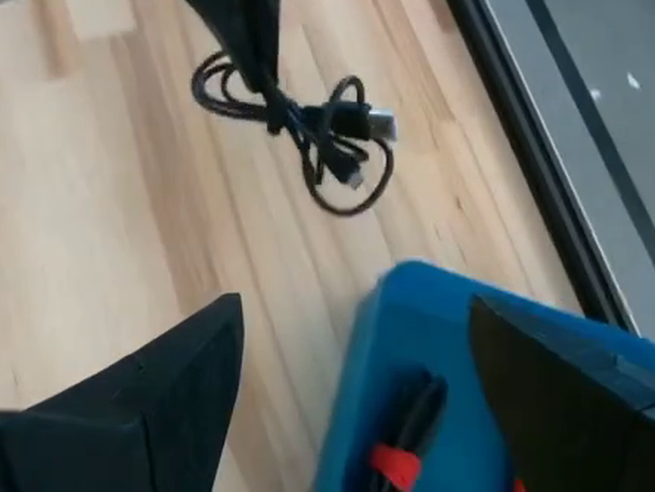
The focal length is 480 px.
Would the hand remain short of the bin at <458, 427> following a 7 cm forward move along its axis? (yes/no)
Yes.
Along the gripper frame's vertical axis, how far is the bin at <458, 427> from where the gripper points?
The gripper should go 17.6 cm down.
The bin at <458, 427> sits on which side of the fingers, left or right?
Right, I think.
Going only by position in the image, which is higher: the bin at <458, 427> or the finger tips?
In the image, the finger tips appear higher than the bin at <458, 427>.
